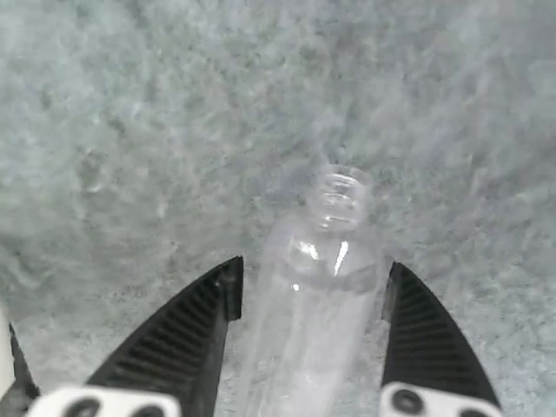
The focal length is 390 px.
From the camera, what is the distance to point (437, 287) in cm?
17.1

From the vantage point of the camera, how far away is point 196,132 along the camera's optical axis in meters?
0.143

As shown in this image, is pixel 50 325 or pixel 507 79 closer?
pixel 507 79

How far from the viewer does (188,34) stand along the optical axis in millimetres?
130

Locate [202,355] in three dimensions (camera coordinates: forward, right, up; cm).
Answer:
(9.1, -1.9, -3.4)

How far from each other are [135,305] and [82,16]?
11.7cm

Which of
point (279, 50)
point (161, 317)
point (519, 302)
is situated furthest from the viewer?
point (519, 302)

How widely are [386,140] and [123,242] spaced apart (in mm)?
113

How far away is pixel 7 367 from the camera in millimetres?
184

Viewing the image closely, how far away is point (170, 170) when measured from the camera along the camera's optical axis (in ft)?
0.490

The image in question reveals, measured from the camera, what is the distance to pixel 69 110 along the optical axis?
0.140 meters

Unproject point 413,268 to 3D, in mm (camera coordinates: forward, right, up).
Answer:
(167, 54, -25)

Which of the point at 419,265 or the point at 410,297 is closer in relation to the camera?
the point at 410,297

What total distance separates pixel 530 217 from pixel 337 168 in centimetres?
8.0

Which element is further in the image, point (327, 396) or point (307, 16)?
point (327, 396)

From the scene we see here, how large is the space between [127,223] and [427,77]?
0.126 metres

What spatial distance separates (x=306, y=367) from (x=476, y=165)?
0.119 m

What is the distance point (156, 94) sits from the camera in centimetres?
13.7

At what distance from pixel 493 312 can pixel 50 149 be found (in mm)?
195

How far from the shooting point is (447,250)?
6.41 inches

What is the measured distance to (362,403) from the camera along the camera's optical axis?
0.666 feet

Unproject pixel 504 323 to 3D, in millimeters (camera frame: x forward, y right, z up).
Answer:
(179, 99, -52)

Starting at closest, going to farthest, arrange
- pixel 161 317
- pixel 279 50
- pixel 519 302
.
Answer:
pixel 161 317 < pixel 279 50 < pixel 519 302
